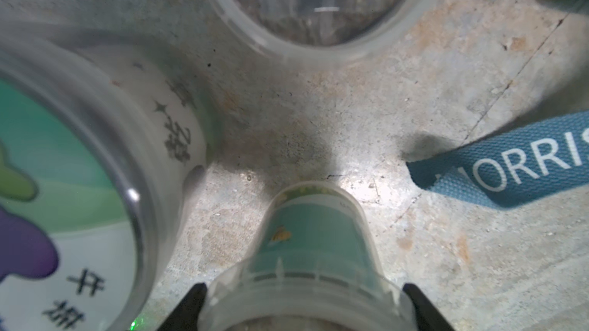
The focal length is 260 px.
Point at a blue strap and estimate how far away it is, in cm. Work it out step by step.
Position in the image: (564, 153)
Endpoints: (539, 121), (556, 192)
Apparent size = sqrt((556 - 539)**2 + (192 - 121)**2) = 73 px
True size ~ 3.7 cm
Distance from the camera = focal length * true size / apparent size = 260 * 3.7 / 73 = 13.2 cm
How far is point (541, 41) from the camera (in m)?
0.133
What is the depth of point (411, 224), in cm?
16.7
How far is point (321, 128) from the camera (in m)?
0.141
